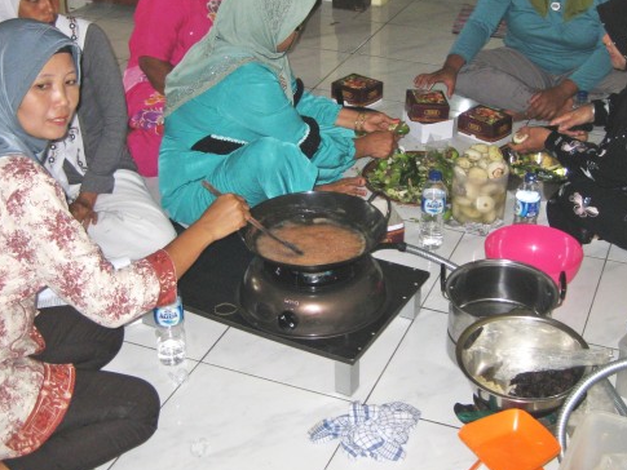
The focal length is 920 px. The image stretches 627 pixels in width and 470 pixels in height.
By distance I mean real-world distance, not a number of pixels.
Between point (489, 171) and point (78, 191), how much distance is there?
1328 mm

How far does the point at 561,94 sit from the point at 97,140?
1876 mm

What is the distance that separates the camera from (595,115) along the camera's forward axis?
10.7 ft

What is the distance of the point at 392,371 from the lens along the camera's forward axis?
254cm

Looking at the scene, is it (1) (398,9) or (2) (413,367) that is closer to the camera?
(2) (413,367)

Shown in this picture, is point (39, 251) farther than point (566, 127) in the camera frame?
No

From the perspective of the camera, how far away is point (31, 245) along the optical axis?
1897mm

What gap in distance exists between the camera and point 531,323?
2.33m

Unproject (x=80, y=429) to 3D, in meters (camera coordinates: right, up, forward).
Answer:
(-0.53, -0.45, 2.14)

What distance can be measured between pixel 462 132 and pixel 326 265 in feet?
5.54

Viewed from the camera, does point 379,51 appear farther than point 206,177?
Yes

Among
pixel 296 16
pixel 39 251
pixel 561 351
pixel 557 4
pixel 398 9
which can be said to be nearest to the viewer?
pixel 39 251

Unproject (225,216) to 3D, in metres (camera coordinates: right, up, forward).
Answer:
(-0.20, 0.04, 2.15)

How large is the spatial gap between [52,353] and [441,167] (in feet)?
5.04

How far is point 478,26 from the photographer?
3.90 m

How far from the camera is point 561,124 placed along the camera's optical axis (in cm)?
325

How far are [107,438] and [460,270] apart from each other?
104 centimetres

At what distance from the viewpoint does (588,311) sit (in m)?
2.74

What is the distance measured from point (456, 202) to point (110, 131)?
1165 millimetres

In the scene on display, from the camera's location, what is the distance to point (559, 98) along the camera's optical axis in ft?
12.1

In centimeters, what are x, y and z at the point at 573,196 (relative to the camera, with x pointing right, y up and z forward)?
(87, 13, 303)

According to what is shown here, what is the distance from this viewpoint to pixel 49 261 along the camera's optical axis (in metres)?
1.91

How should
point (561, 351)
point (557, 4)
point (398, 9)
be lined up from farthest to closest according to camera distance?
point (398, 9)
point (557, 4)
point (561, 351)
